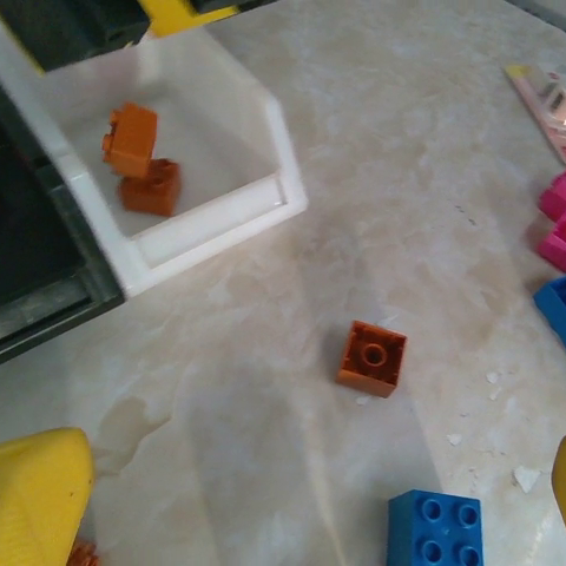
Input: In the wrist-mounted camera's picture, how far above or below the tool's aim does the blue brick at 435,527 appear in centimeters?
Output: down: 10.7 centimetres
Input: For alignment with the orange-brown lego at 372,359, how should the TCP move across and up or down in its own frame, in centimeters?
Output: right: 2.8 centimetres, down: 7.7 centimetres
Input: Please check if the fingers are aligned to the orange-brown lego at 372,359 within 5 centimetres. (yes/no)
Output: no
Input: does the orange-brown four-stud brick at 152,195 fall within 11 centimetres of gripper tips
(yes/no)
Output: no
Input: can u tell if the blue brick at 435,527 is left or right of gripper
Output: right
